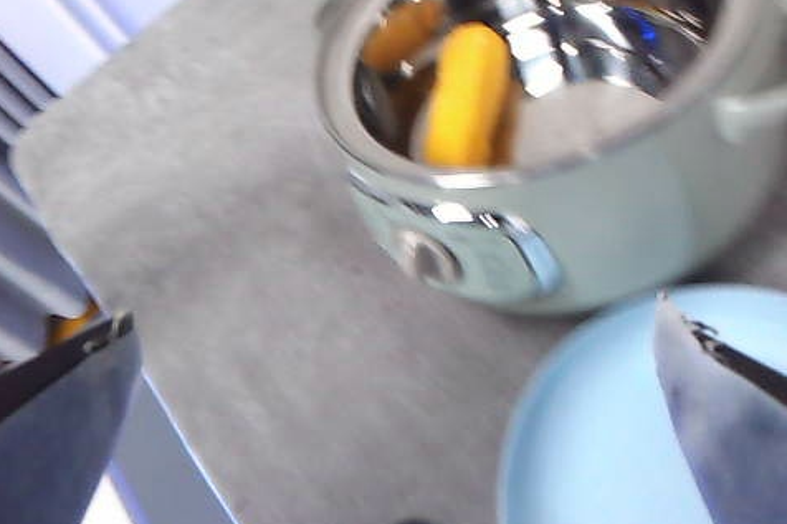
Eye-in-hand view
Please state the horizontal and vertical adjustment that aligns the gripper's axis with the plate located at <600, 501>. I need it in m. Answer in JSON. Use signs: + is right and down.
=> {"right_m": 0.093, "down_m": 0.192}
Say the depth of the plate located at <600, 501>. I need it in m. Answer in JSON.
=> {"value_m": 0.352}
